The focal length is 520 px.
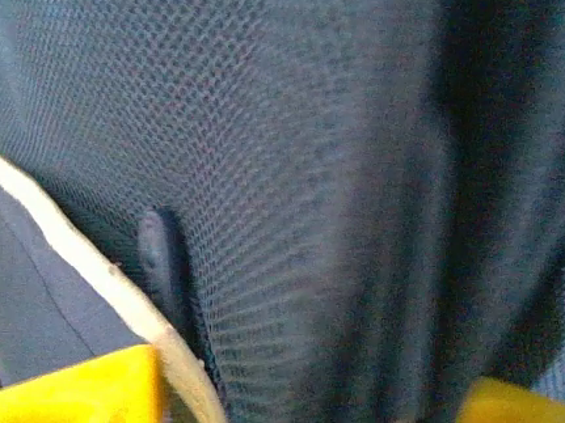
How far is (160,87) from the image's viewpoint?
0.274 ft

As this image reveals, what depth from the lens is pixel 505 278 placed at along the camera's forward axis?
64mm

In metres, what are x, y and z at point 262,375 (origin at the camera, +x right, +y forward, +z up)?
(-0.003, 0.077, -0.024)

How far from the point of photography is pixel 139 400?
75 millimetres

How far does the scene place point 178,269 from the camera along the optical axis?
0.305ft

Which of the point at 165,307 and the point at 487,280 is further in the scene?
the point at 165,307

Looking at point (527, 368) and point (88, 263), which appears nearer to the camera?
point (527, 368)

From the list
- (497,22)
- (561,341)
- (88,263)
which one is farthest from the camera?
(88,263)

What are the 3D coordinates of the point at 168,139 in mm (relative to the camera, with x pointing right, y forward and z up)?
(-19, 87, 12)

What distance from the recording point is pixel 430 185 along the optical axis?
0.062m

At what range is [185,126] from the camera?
0.082 metres

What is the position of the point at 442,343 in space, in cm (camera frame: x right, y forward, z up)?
(2.1, 6.9, -1.7)

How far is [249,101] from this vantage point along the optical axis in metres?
0.071

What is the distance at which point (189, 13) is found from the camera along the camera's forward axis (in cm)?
7.3

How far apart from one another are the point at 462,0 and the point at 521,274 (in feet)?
0.112

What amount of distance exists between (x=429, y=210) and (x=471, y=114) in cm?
1.2

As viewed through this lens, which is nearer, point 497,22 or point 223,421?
point 497,22

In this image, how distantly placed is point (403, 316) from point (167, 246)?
0.045 metres

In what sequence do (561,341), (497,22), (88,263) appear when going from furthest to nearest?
(88,263) → (561,341) → (497,22)

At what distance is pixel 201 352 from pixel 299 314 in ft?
0.100

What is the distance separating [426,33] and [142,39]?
0.048 m

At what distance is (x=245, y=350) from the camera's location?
3.17 inches
